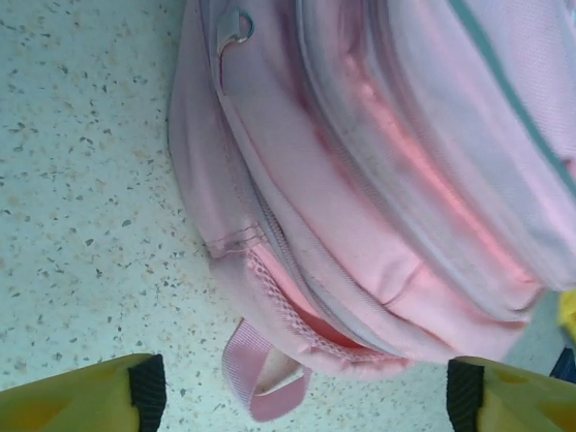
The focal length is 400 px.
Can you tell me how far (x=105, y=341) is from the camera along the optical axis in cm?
19.4

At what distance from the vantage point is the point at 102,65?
0.627 ft

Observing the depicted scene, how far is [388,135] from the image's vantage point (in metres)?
0.134

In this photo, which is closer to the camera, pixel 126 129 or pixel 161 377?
pixel 161 377

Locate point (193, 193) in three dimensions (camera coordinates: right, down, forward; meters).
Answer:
(-0.046, -0.011, 0.198)

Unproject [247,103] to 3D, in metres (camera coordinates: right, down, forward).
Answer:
(-0.015, -0.041, 0.151)

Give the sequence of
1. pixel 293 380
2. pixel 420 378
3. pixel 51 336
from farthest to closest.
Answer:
pixel 420 378 > pixel 293 380 > pixel 51 336

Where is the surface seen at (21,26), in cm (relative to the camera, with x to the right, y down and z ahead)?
(-11.2, -8.0, 17.3)

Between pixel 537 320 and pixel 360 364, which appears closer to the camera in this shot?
pixel 360 364

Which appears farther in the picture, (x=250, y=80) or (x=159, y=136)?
(x=159, y=136)

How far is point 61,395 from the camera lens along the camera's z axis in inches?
2.78

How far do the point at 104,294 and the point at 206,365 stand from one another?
2.76 inches

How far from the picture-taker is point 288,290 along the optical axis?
188 millimetres

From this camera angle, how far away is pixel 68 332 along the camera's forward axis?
18.5 centimetres

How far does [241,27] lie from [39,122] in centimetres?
10.1

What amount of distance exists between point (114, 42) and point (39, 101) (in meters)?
0.044

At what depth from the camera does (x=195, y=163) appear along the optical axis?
0.191 m

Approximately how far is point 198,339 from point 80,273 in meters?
0.072

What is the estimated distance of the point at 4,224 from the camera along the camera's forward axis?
0.560ft

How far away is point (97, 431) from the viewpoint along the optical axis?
0.066 meters

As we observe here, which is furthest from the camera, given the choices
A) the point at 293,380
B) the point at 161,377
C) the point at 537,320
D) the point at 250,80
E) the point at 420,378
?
the point at 537,320

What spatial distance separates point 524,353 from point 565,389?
1.550ft

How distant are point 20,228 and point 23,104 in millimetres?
53
